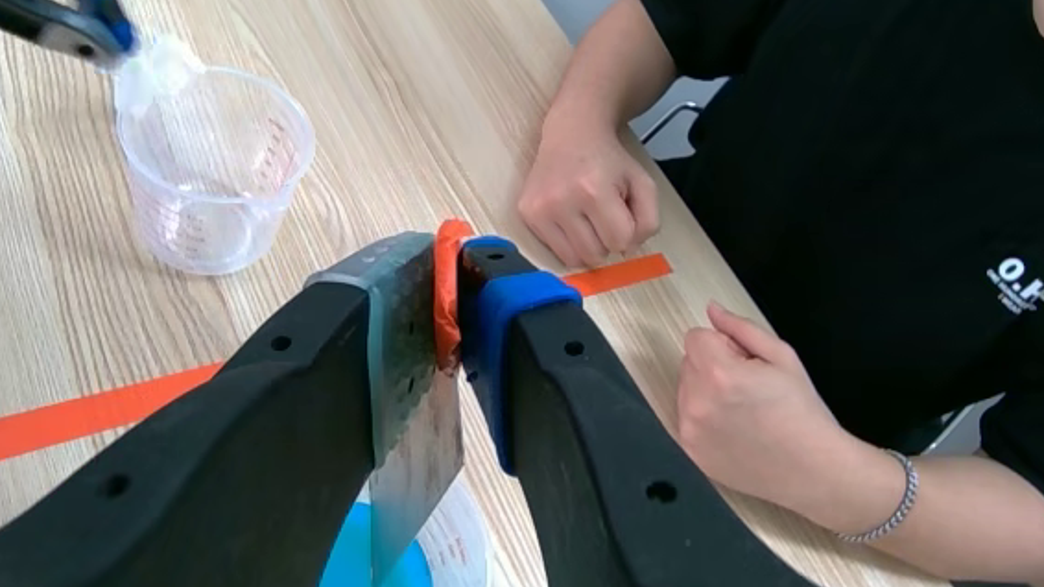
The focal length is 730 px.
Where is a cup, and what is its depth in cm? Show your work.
Position in the image: (218, 144)
Opposite edges: (154, 255), (235, 70)
Apparent size = √((235 - 154)² + (255 - 70)²) = 202 px
Physical size ≈ 10.8 cm
Distance from the camera = focal length × physical size / apparent size = 730 × 10.8 / 202 = 39.0 cm
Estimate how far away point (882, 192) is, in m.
0.529
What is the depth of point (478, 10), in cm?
67.9
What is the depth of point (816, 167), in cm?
56.3
